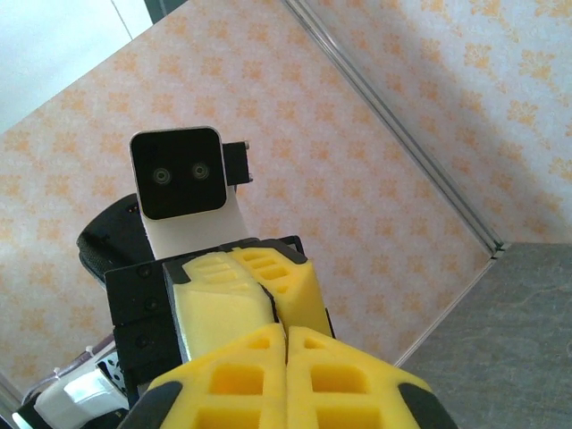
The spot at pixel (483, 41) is 0.419 m above the floor.
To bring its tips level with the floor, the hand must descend 0.420 m.
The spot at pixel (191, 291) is 0.447 m above the floor.
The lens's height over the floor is 0.453 m.
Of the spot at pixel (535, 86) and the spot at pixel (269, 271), the spot at pixel (269, 271) is higher.
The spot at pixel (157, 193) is 0.490 m above the floor.
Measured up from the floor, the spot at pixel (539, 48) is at 0.363 m.
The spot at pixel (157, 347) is 0.436 m above the floor.
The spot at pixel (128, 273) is 0.469 m above the floor.
